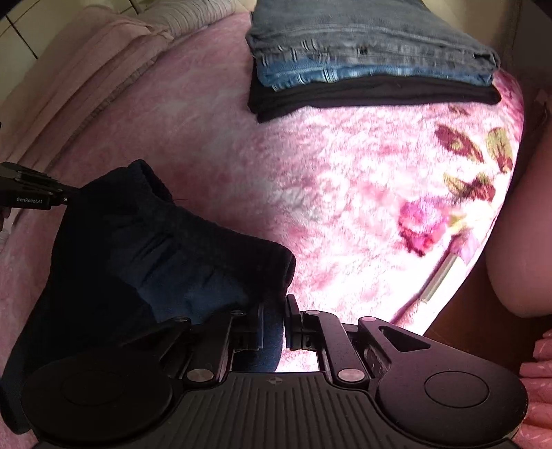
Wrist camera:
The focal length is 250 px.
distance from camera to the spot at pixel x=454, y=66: 185 mm.
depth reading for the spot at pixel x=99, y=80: 460 mm.
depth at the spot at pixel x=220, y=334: 79 mm.
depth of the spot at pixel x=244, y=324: 98 mm.
